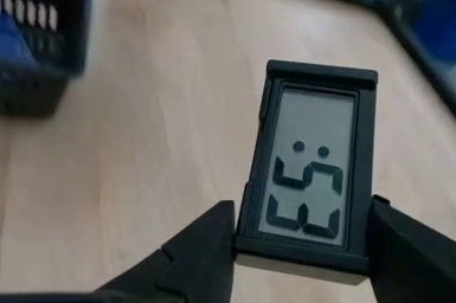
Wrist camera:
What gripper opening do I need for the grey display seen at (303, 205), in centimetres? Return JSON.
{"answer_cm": 2.0}
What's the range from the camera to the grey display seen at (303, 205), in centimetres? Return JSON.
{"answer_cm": 9.3}
